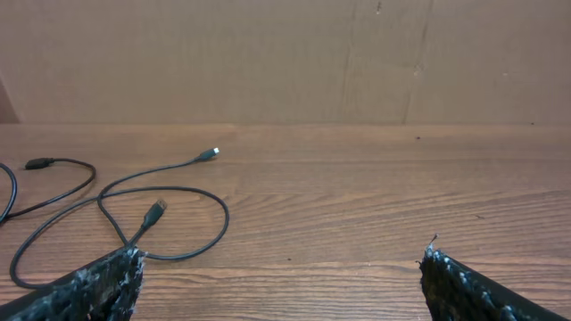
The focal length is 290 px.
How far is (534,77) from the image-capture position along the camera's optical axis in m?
0.609

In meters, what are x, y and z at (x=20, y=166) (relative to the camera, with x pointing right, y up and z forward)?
(-0.415, -0.008, 0.447)

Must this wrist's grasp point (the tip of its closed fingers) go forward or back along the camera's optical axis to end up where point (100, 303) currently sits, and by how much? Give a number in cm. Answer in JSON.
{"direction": "back", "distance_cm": 1.9}

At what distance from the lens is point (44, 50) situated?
1.735 ft

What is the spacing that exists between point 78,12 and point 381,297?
0.643 m

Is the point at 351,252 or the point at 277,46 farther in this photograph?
the point at 277,46

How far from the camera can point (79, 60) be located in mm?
541

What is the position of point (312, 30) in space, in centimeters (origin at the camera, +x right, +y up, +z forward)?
(4.9, 24.4, 54.1)

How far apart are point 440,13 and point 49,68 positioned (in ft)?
2.448

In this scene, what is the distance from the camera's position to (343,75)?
585 mm

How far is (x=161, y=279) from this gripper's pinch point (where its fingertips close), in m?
0.236

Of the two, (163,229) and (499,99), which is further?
(499,99)

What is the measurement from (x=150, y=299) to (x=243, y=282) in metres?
0.085

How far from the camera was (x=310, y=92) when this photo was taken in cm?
59.7

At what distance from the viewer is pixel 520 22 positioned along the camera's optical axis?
0.555m

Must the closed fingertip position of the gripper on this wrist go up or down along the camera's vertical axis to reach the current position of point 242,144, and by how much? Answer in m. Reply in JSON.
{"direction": "up", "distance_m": 0.065}

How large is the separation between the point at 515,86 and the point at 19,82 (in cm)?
100.9

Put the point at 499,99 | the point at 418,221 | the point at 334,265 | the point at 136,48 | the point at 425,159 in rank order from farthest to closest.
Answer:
the point at 499,99 → the point at 136,48 → the point at 425,159 → the point at 418,221 → the point at 334,265

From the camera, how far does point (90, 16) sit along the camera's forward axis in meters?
0.508

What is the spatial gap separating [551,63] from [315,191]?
59.7 centimetres

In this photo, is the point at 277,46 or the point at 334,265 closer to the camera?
the point at 334,265

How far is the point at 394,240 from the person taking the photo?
0.335m

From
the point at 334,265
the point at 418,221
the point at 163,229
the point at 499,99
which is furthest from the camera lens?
the point at 499,99

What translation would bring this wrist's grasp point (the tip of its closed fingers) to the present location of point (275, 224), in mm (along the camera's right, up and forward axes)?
(-13, -43, 256)

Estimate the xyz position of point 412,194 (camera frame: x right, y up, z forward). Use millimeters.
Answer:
(180, -48, 412)

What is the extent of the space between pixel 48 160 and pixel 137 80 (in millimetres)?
209

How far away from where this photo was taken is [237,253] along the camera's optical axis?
0.312m
